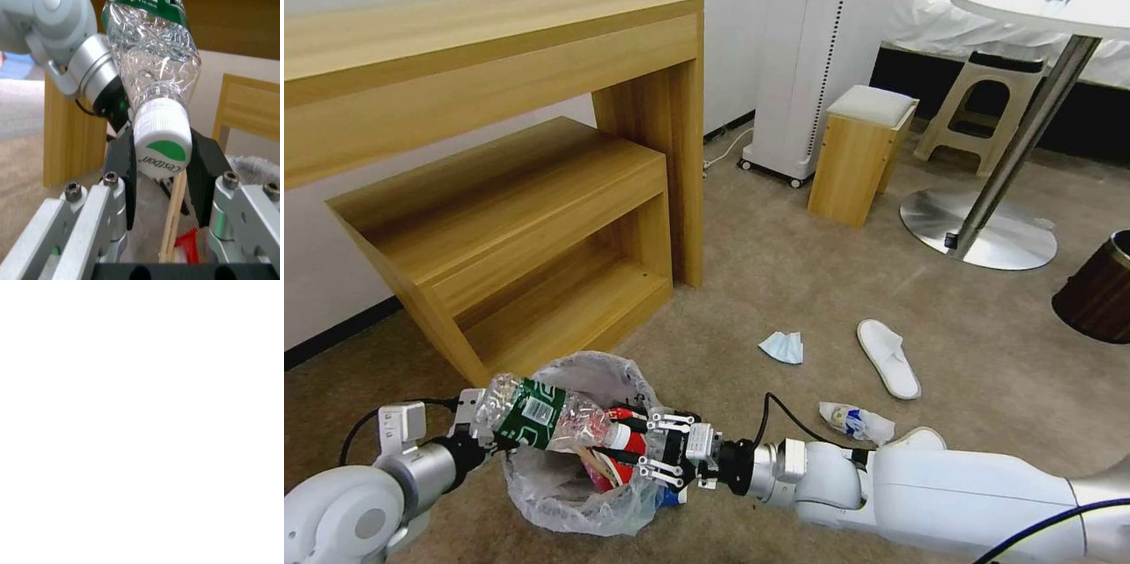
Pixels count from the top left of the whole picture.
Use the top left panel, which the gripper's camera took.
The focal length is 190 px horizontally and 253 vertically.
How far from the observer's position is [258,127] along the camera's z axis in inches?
16.39

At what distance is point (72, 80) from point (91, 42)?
0.055 m

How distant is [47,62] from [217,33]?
661 millimetres

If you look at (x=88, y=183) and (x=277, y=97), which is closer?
(x=277, y=97)

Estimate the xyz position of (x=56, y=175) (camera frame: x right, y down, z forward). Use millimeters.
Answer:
(-397, 127, 900)

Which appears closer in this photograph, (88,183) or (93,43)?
(93,43)

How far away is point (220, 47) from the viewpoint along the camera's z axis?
2.507 feet

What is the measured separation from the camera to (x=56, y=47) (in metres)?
0.283

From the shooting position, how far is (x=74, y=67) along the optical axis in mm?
290

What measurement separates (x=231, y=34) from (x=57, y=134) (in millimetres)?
792

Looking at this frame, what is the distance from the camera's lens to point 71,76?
299mm

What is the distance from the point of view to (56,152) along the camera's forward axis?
0.879 m

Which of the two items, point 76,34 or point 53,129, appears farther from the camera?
point 53,129

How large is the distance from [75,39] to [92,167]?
88.1 cm

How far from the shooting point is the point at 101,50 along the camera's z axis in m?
0.286

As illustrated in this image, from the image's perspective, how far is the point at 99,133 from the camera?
1.103 meters

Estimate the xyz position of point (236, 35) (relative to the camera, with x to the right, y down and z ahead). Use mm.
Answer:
(362, -293, 695)
